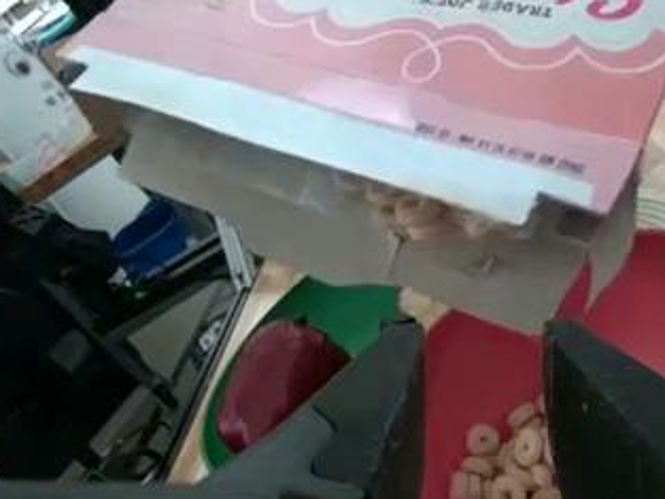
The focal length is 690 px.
1. For this image, determine the depth of the surface at x=442, y=336. (Unit: millimeters) Leave out the unit.
287
2. what depth is the surface at x=41, y=274 at
(Unit: millimeters) Leave out the unit.
883
3. Ranking the surface at x=166, y=304 and the surface at x=474, y=370 by distance from the camera, which comes out farther?
surface at x=166, y=304
